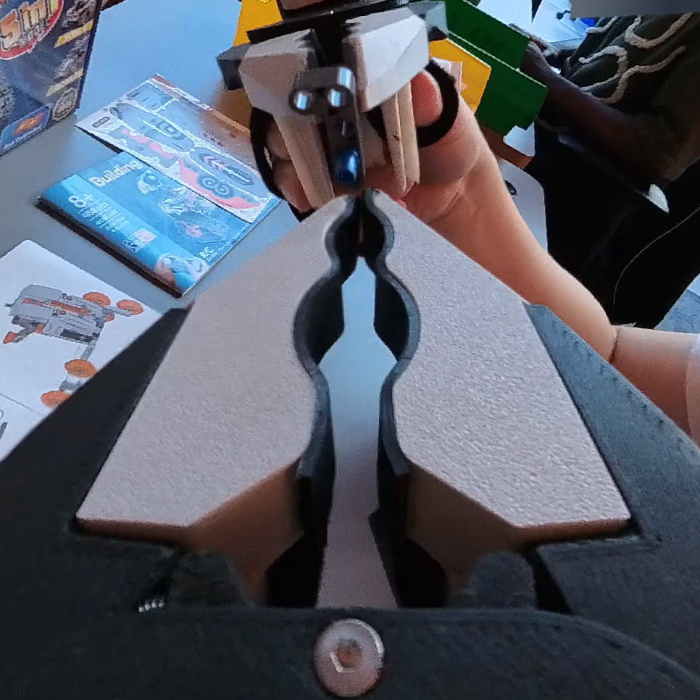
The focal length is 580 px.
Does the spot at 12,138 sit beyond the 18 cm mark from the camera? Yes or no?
Yes
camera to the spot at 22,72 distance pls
36.6 cm
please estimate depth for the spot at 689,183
111.0 cm
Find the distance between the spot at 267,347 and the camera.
9.0 cm
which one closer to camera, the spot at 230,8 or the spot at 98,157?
The spot at 98,157
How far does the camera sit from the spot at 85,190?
42.6 cm
